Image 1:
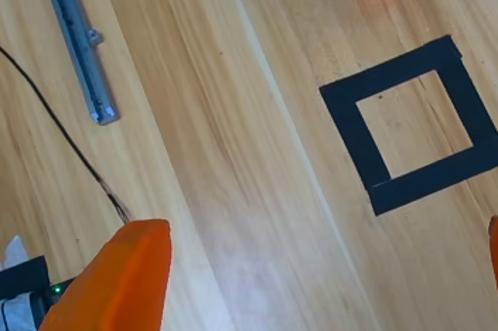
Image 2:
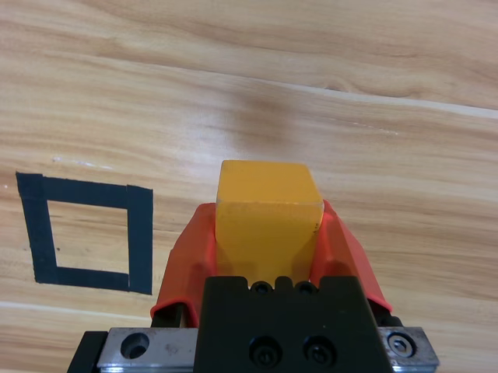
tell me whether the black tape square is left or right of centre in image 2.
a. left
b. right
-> a
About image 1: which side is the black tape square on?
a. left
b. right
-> b
